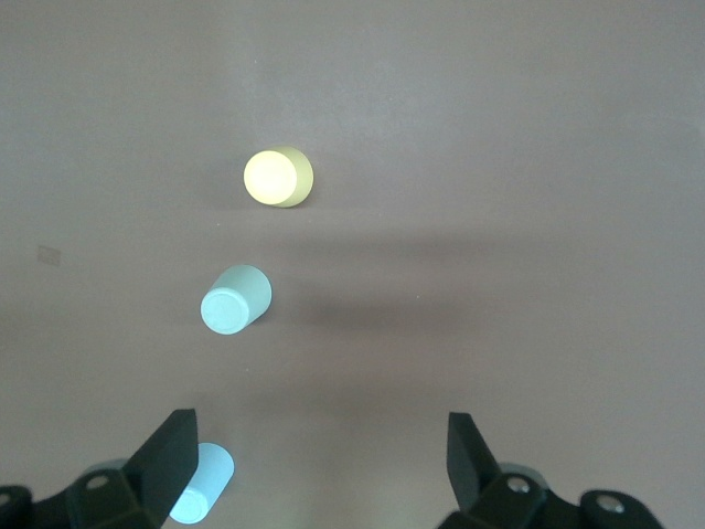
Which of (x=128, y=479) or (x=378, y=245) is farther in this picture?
(x=378, y=245)

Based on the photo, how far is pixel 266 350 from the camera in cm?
58.6

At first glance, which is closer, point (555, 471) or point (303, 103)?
point (303, 103)

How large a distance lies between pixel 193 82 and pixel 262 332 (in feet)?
1.072

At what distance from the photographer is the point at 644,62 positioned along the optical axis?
0.492 metres

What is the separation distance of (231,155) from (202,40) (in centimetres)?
13.5

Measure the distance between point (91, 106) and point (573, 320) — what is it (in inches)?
26.41

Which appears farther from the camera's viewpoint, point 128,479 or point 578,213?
point 578,213

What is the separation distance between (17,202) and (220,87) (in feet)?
1.009

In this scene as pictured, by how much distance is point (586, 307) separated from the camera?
556mm

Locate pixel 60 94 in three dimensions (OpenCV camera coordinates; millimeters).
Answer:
(-358, -208, 520)

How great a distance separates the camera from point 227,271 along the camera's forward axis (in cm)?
55.1

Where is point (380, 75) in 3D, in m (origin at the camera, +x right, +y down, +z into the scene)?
(0.033, -0.224, 0.506)

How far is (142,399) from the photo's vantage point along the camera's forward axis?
60.7 centimetres

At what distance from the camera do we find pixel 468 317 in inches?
22.25

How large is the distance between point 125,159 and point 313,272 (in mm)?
276

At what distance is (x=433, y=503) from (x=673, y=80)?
638 millimetres

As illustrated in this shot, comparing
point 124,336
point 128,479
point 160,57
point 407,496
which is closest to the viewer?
point 128,479

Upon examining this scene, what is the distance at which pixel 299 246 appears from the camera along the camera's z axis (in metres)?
0.554

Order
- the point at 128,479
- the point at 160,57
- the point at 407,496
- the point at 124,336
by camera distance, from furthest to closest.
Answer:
1. the point at 407,496
2. the point at 124,336
3. the point at 160,57
4. the point at 128,479

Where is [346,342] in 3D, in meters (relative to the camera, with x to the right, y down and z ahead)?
(-0.007, 0.106, 0.580)

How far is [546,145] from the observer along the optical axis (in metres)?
0.516

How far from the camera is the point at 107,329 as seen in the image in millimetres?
586
